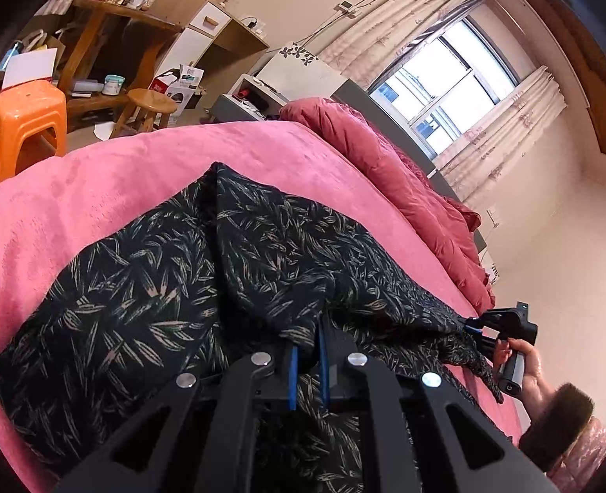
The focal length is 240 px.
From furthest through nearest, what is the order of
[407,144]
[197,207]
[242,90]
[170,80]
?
[407,144] > [242,90] > [170,80] > [197,207]

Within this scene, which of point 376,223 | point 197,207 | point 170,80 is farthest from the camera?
point 170,80

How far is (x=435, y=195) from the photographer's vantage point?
145.8cm

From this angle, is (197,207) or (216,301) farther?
(197,207)

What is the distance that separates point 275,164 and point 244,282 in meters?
0.21

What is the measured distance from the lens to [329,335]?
0.299 feet

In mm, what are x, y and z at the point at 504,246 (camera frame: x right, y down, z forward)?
(2170, -31, 1935)

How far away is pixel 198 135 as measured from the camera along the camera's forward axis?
0.22m

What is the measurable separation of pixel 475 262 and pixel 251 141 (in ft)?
5.50

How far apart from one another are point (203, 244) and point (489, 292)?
5.647ft

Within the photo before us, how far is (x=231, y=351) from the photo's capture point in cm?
9.8

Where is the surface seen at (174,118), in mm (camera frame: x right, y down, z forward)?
(-713, -719, 1072)

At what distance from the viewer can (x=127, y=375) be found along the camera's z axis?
63 millimetres

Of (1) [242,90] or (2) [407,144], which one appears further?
(2) [407,144]

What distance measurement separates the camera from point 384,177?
0.92 metres

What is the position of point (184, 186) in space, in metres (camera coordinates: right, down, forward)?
(-0.086, -0.044, 0.158)

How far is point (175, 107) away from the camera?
77.2cm

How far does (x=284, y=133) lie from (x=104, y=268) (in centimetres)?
44.2

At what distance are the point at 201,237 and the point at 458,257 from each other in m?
1.30

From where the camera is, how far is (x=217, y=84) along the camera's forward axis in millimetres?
1511

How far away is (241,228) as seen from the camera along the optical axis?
13.3 cm

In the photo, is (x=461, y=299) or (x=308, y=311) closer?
(x=308, y=311)

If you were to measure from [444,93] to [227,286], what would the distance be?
221.9 cm
